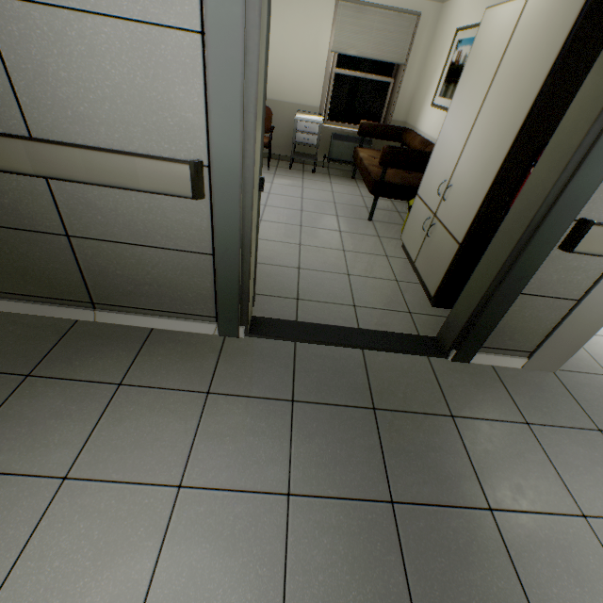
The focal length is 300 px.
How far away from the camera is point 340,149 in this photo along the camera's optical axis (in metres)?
5.84

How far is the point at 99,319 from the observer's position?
6.79 feet

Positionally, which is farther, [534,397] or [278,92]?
[278,92]

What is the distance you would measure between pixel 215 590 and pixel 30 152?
2.02 metres

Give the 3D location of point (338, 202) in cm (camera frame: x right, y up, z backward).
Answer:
(57, 153, -464)

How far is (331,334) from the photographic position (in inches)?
89.0

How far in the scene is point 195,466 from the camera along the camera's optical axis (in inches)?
57.1

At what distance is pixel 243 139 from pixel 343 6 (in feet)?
16.9

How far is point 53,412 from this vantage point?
61.4 inches

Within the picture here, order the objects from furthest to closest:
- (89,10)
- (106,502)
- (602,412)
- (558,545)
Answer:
(602,412), (558,545), (106,502), (89,10)

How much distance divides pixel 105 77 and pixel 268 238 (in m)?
2.18

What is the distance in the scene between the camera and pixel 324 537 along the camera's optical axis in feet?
4.28

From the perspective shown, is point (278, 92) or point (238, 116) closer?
point (238, 116)

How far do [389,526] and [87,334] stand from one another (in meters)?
2.08

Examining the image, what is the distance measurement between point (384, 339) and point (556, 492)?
1.23 metres

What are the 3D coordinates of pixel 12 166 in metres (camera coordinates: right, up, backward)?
(-1.37, 0.64, -1.44)

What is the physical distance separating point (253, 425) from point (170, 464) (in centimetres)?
44

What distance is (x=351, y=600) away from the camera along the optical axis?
1.16 meters

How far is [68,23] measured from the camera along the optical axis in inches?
45.4

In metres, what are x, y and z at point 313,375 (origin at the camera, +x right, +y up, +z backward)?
(0.08, -0.49, -1.98)

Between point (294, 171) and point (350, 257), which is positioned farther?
point (294, 171)

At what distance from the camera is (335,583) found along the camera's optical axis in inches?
46.9

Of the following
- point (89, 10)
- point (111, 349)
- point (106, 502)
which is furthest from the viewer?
point (111, 349)
